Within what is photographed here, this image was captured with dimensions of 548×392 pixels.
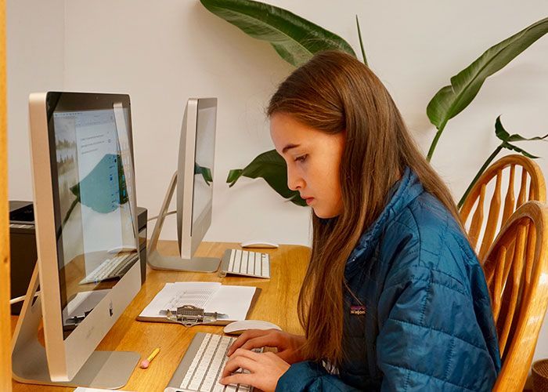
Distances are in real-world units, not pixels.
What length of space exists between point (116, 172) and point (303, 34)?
1.37 metres

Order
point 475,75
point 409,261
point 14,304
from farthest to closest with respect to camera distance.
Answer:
1. point 475,75
2. point 14,304
3. point 409,261

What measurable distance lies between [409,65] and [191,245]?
1.39 meters

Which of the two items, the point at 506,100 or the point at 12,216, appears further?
the point at 506,100

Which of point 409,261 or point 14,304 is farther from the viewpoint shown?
point 14,304

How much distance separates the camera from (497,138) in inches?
99.4

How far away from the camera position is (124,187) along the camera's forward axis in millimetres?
1219

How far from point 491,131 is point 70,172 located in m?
2.02

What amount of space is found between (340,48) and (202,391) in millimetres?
1646

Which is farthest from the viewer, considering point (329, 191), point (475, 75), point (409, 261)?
point (475, 75)

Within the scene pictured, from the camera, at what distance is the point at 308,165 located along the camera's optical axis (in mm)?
1052

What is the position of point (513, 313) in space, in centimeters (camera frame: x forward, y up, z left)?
(94, -18, -36)

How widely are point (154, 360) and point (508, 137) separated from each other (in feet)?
5.28

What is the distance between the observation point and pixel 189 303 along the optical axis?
1.46 metres

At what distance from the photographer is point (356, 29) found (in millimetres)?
2492

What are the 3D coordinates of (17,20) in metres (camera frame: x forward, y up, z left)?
(2.12, 0.60, 0.87)

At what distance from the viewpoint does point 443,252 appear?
3.01 feet

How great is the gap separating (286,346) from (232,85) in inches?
60.5

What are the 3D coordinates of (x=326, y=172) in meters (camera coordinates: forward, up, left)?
(1.05, 0.04, -0.09)

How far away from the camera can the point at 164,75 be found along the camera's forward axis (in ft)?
8.34

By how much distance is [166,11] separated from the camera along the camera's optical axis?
2506mm

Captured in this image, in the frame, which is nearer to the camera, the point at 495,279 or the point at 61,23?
the point at 495,279

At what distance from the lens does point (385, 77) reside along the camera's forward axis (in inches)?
99.0
